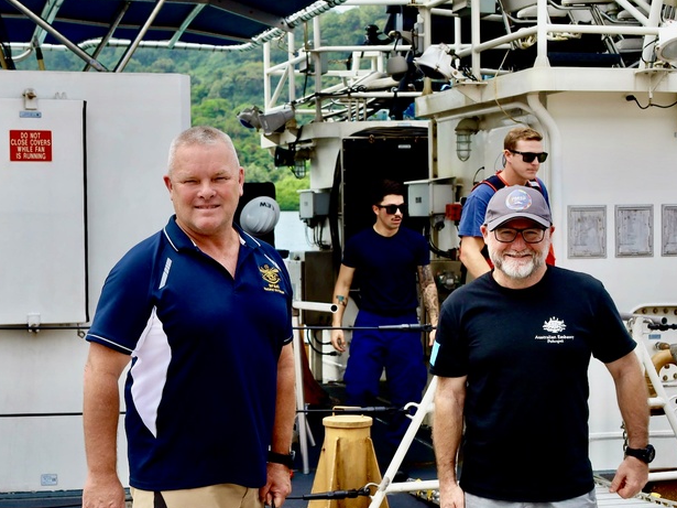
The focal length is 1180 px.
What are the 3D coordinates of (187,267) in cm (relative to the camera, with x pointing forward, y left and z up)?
(351, 45, -4)

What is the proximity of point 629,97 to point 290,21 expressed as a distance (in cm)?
254

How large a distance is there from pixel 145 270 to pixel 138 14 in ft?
21.4

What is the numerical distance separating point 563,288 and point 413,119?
1001 cm

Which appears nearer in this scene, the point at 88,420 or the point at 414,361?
the point at 88,420

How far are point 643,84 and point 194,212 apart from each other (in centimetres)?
526

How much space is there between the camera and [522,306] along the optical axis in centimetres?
394

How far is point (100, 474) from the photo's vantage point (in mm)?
3477

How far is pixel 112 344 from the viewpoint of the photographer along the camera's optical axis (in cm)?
341

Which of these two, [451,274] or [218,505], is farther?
[451,274]

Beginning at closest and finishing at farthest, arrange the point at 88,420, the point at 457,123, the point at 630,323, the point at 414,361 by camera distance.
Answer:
the point at 88,420 → the point at 630,323 → the point at 414,361 → the point at 457,123

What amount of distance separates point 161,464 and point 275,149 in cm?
1063

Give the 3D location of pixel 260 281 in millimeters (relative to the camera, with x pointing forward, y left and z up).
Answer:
(3663, 243, -86)

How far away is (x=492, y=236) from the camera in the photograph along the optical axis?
3969mm

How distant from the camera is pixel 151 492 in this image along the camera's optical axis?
137 inches

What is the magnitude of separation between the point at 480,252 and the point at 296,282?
599 centimetres

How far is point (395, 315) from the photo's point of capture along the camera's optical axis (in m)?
7.75

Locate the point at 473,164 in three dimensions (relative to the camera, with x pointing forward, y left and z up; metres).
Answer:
(9.30, -1.06, 0.70)

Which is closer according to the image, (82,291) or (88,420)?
(88,420)

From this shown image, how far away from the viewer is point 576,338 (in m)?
3.90

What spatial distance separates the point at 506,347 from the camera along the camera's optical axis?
3.88 meters

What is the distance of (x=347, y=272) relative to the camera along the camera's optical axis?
784 centimetres

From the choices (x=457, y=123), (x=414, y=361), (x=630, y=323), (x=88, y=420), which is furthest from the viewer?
(x=457, y=123)
